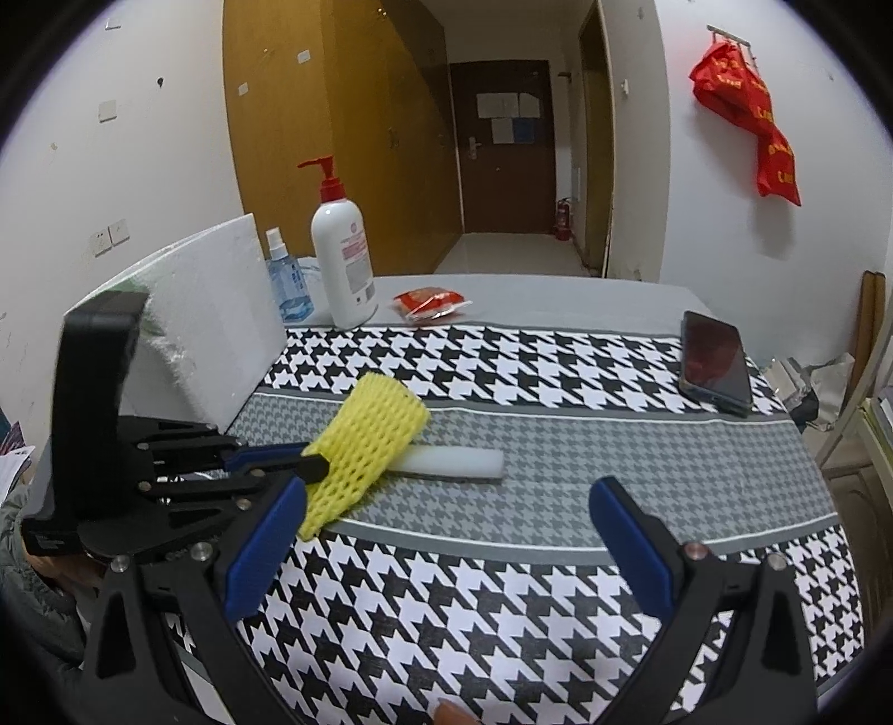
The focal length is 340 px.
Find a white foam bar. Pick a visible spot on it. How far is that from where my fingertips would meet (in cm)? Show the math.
Where the fingertips would meet: at (449, 473), depth: about 12.9 cm
White foam bar: at (455, 462), depth: about 20.1 cm
Forward = object depth - fingertip depth = 20.1 - 12.9 = 7.2 cm
Right of the fingertips: about 0.4 cm
Down from the fingertips: about 1.3 cm
Straight-line distance = sqrt(forward^2 + right^2 + down^2) = sqrt(7.2^2 + 0.4^2 + 1.3^2) = 7.3 cm
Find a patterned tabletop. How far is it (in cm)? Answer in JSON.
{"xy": [558, 458], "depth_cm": 20.8}
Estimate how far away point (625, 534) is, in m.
0.079
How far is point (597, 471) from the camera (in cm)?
19.6
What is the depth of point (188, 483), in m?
0.118
